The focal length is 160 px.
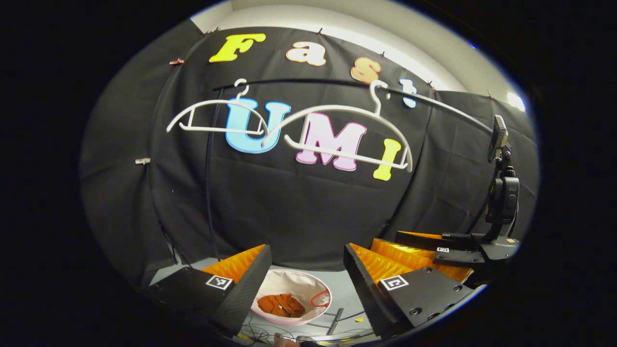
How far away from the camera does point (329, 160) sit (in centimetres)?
79.1

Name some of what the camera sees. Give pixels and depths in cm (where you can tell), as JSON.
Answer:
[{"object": "hamper", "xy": [308, 282], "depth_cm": 50.8}, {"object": "grey floor", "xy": [344, 294]}, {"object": "clothes", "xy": [281, 305]}, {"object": "dark rail", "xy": [434, 104]}]

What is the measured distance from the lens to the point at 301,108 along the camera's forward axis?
0.71 metres

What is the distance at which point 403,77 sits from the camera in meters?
0.71

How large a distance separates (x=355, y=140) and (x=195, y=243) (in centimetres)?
139.9

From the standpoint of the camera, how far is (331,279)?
869mm

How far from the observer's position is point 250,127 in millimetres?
690

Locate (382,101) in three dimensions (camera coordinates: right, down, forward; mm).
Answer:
(445, -499, 752)

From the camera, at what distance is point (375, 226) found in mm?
1007

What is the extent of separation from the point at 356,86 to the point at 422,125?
0.94m

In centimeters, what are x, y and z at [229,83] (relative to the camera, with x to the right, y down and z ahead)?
(-42.6, -56.1, 60.5)

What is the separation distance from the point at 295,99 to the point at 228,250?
4.143ft

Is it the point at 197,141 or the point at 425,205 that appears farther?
the point at 425,205

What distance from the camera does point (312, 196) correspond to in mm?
835

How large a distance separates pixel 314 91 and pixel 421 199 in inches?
41.37

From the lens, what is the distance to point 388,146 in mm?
831

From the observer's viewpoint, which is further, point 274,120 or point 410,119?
point 410,119

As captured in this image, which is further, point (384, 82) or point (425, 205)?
point (425, 205)
